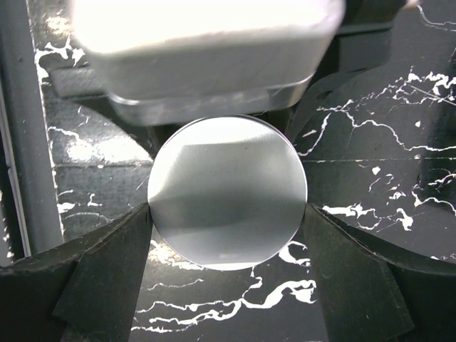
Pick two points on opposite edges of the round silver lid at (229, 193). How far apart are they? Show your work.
Physical size ≈ 8.3 cm
Edge pixels: (148, 193), (306, 193)
Size in pixels = 306 − 148 = 158 px
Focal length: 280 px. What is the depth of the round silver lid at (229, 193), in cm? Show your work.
Distance = focal length × physical size / size in pixels = 280 × 8.3 / 158 = 14.7 cm
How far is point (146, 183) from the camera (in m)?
0.219
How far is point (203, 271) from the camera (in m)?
0.237
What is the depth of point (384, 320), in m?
0.072
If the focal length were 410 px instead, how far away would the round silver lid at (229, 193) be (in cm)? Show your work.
Distance = focal length × physical size / size in pixels = 410 × 8.3 / 158 = 21.5 cm
